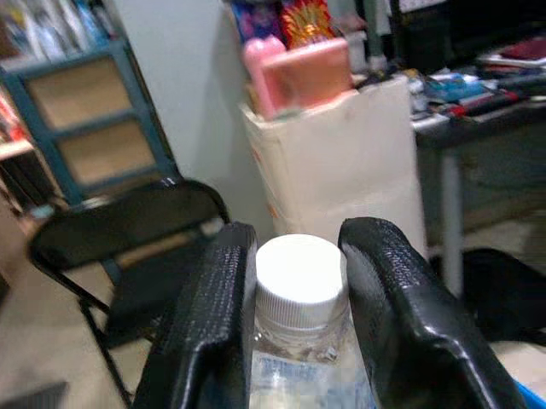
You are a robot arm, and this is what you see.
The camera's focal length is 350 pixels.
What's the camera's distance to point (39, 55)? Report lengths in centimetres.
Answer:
105.8 centimetres
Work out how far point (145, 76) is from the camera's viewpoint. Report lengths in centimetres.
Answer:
100.6 centimetres
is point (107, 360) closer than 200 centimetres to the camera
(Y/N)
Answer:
Y
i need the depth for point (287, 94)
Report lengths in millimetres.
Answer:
680 millimetres
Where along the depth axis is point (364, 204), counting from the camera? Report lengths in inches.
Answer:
28.8 inches
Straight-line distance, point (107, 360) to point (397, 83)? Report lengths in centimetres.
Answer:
93.9 centimetres
